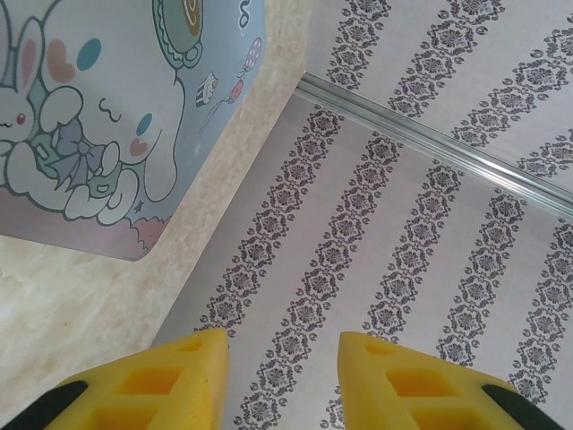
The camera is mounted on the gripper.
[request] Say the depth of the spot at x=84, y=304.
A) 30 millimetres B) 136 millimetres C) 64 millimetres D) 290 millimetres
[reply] D
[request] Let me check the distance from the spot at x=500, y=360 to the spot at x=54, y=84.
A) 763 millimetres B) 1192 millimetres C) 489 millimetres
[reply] A
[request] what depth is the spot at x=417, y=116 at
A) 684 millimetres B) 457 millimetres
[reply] A
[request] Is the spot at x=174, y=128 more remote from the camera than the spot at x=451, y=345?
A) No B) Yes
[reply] A
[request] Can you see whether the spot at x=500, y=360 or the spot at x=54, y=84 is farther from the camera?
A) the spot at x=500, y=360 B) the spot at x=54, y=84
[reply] A
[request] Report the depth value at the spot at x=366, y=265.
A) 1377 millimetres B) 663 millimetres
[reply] B
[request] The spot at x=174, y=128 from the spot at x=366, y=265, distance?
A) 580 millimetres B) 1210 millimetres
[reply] A
